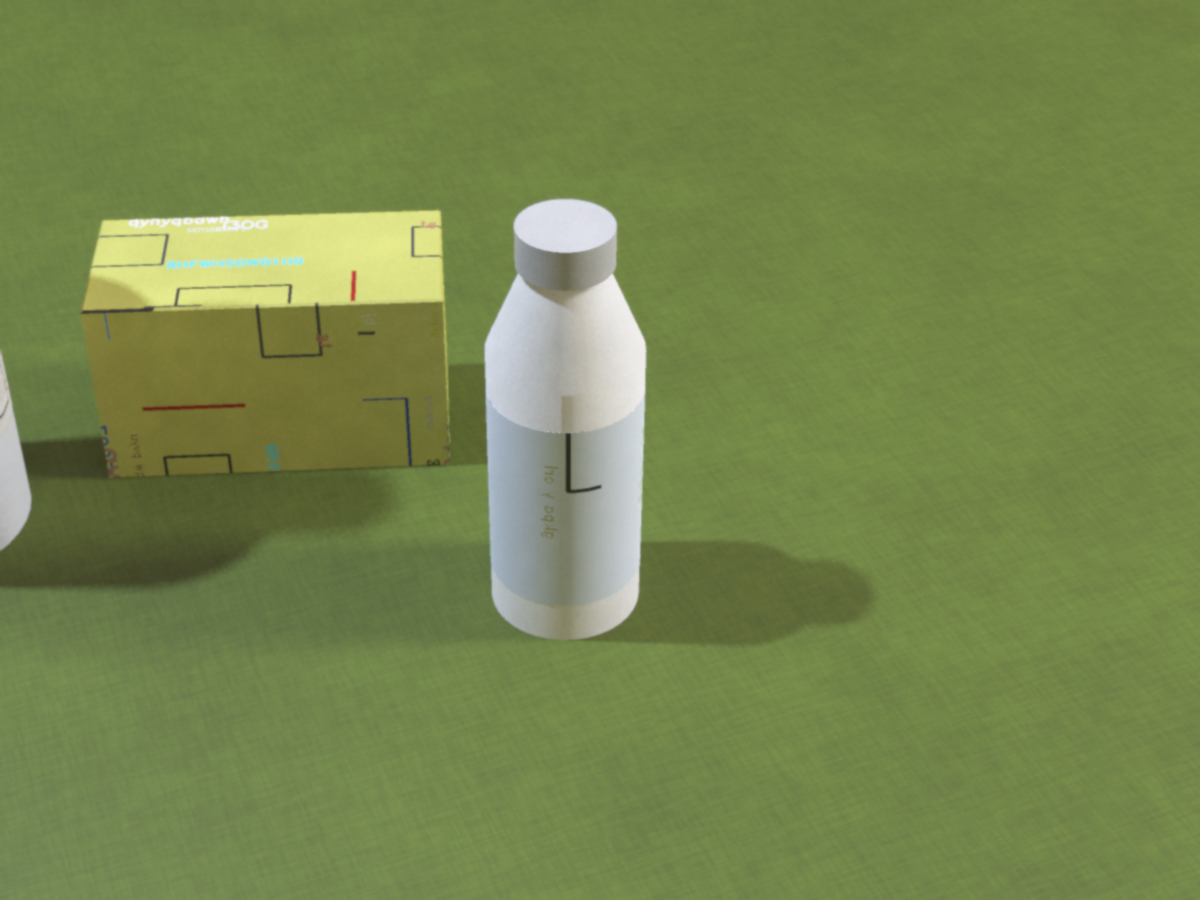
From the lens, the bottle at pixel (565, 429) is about 591 mm away.
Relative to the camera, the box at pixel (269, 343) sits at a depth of 677 mm.
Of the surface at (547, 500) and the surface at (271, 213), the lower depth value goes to the surface at (547, 500).
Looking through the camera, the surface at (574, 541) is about 618 mm away.
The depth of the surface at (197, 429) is 697 mm.
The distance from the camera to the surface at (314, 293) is 674 mm.
